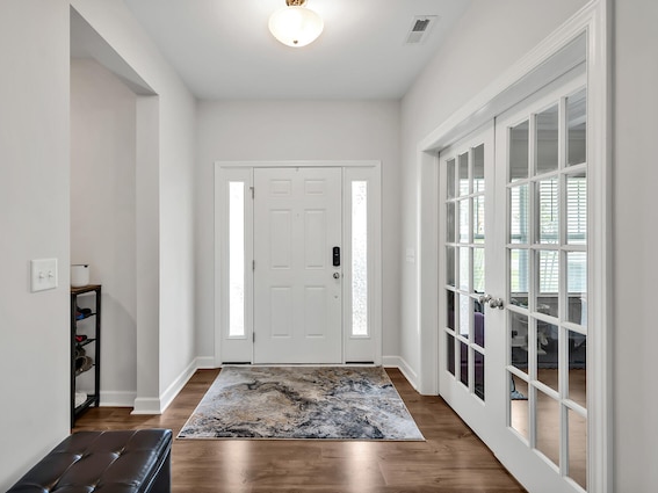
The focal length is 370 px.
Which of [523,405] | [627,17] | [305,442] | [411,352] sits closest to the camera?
[627,17]

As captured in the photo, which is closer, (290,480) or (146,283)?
(290,480)

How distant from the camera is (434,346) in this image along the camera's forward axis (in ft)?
10.1

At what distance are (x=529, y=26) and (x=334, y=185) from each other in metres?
2.31

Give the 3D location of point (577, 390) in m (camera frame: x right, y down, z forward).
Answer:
(1.01, 0.59, 1.54)

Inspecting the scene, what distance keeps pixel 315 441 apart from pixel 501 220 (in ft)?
5.72

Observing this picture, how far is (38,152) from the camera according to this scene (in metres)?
1.43

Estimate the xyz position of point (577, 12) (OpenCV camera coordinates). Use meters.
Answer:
(0.88, -0.83, 1.34)

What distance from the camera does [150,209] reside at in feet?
8.95

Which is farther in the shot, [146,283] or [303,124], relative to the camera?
[303,124]

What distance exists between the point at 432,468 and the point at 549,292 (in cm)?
117

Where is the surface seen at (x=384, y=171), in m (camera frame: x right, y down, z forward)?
(0.56, -0.77, 3.80)

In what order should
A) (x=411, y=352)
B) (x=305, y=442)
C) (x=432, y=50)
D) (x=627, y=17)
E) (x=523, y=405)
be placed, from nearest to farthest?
1. (x=627, y=17)
2. (x=523, y=405)
3. (x=305, y=442)
4. (x=432, y=50)
5. (x=411, y=352)

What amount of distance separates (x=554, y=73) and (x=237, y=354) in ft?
11.1

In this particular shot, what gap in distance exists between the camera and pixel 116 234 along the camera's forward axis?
2.86m

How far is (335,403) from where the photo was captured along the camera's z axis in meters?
2.88

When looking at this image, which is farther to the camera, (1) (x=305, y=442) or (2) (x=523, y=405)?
(1) (x=305, y=442)

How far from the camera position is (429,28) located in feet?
8.21

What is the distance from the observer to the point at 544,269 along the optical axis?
1.73 metres

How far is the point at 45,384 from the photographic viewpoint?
1.47m

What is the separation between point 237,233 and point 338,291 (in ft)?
3.89

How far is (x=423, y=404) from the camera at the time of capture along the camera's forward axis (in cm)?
290

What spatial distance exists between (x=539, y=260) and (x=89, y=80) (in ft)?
10.9
